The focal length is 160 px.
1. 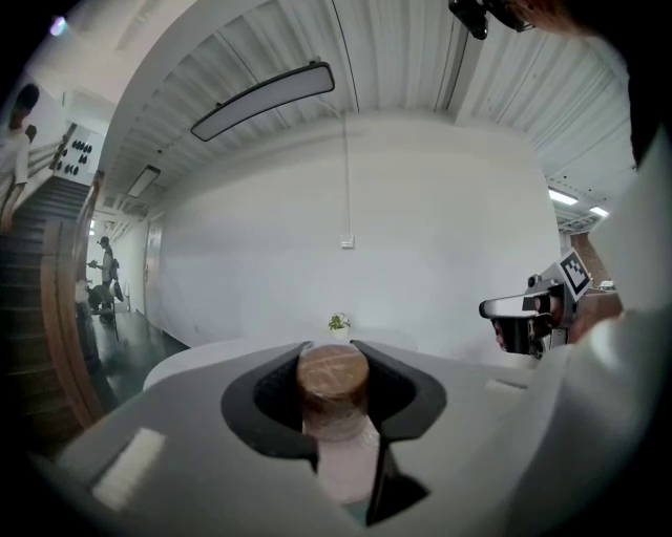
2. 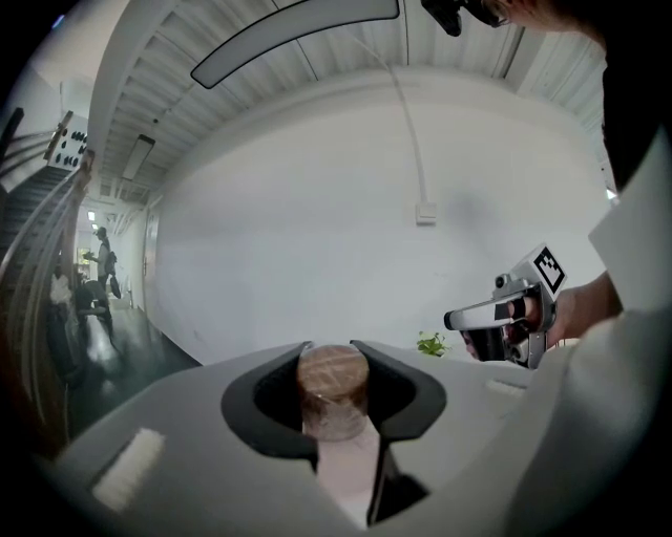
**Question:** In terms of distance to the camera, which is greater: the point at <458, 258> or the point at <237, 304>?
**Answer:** The point at <237, 304>.

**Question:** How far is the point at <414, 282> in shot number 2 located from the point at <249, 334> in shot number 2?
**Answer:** Approximately 107.3 centimeters.

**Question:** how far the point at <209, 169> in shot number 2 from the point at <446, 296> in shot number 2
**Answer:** Approximately 219.6 centimeters.

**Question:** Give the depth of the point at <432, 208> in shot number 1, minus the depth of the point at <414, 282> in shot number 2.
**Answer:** 31.9 centimeters.

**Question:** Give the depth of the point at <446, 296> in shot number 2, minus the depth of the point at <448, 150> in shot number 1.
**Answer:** -34.2 centimeters.

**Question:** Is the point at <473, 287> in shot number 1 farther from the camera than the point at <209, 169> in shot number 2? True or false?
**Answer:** False.

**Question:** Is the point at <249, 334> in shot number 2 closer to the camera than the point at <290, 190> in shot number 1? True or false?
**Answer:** True.

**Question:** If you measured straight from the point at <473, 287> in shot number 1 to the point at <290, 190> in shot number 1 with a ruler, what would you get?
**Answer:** Approximately 163.0 centimeters.

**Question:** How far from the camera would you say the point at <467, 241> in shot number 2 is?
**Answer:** Approximately 60.3 centimeters.

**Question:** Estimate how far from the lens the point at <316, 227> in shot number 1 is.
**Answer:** Approximately 120.4 centimeters.

